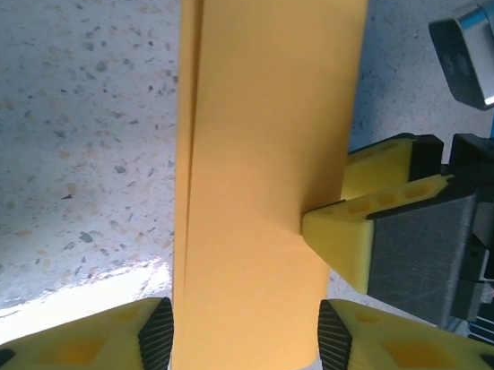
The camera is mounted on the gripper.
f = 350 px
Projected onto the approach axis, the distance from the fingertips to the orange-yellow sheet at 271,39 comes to 9.0 cm.
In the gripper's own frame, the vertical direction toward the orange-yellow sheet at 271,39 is up.
